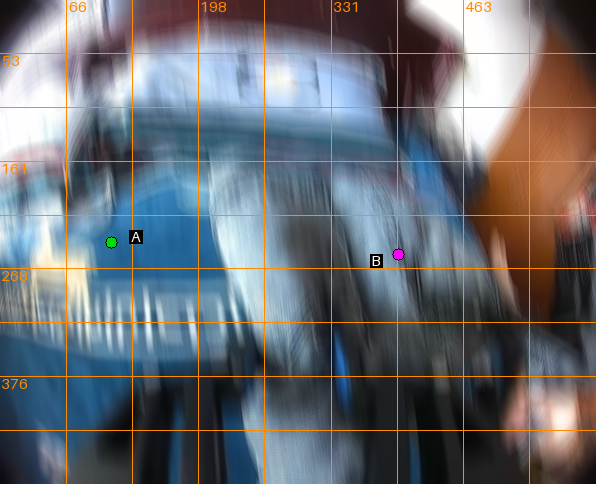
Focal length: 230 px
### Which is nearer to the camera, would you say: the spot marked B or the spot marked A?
the spot marked B

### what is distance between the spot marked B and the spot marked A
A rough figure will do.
32 cm

